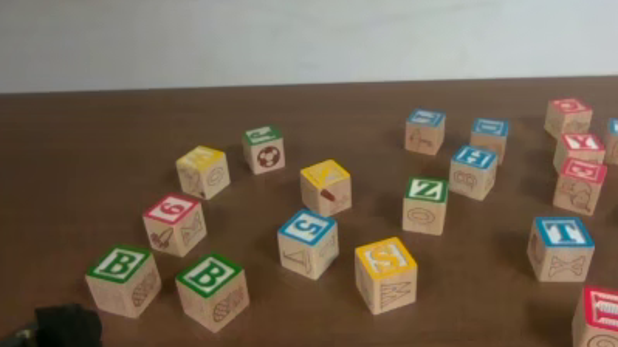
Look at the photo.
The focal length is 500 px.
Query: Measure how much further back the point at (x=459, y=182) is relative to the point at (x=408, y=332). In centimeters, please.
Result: 10.5 centimetres.
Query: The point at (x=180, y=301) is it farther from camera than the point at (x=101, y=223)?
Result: No.
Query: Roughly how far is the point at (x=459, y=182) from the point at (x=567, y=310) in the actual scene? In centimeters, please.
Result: 13.4 centimetres.
